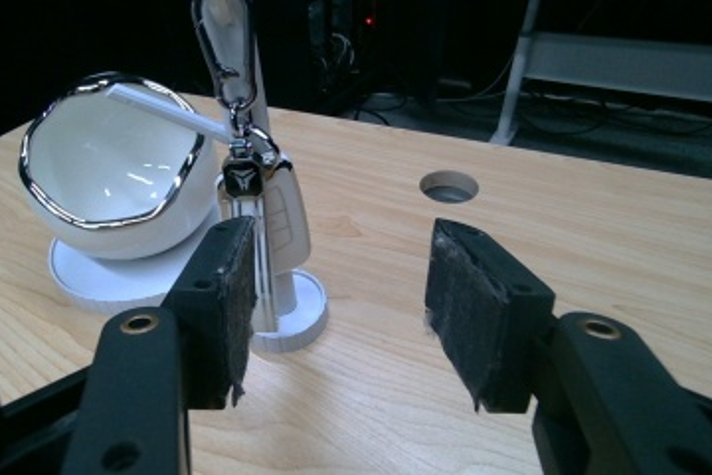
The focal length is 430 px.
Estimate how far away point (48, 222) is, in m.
0.28
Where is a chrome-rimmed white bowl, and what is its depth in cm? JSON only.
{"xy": [117, 167], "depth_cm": 34.8}
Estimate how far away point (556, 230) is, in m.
0.33
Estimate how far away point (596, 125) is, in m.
1.67
